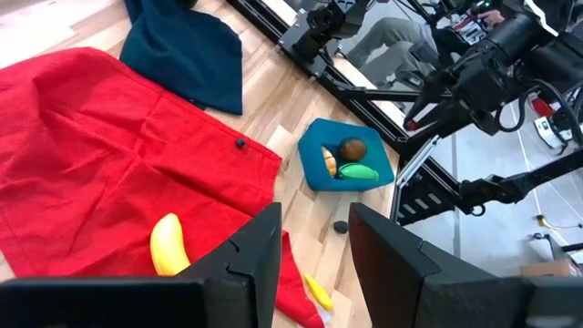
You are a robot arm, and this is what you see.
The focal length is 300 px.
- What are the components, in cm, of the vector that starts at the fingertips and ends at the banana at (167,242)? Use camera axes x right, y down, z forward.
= (-15.9, 7.1, 23.7)
